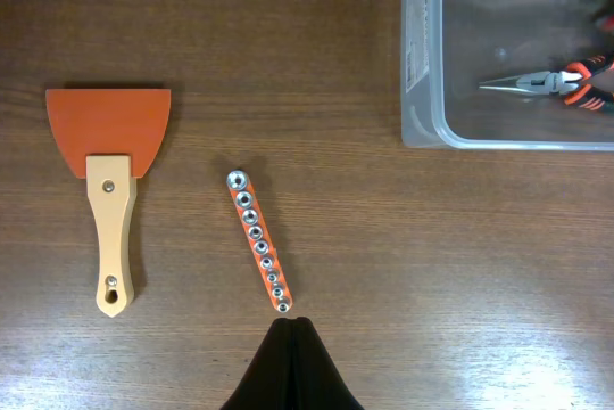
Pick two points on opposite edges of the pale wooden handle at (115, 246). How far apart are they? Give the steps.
Actual size ≈ 12.4 cm
Edges: (109, 155), (120, 311)
Size in pixels = √((120 - 109)² + (311 - 155)²) = 156 px
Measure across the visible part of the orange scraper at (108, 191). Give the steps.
Actual size ≈ 18.0 cm
Edges: (108, 89), (108, 314)
Size in pixels = 314 - 89 = 225 px
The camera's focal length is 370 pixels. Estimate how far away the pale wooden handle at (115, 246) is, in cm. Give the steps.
Depth = focal length · actual size / size in pixels = 370 · 12.4 / 156 = 29.4 cm
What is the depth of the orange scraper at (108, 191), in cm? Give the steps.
Depth = focal length · actual size / size in pixels = 370 · 18.0 / 225 = 29.6 cm
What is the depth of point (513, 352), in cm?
32.2
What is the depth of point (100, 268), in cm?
29.4
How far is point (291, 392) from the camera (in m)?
0.078
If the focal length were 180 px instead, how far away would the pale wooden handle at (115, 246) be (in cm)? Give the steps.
Depth = focal length · actual size / size in pixels = 180 · 12.4 / 156 = 14.3 cm
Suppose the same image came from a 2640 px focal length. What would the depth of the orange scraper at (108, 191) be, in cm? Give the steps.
Depth = focal length · actual size / size in pixels = 2640 · 18.0 / 225 = 211.2 cm
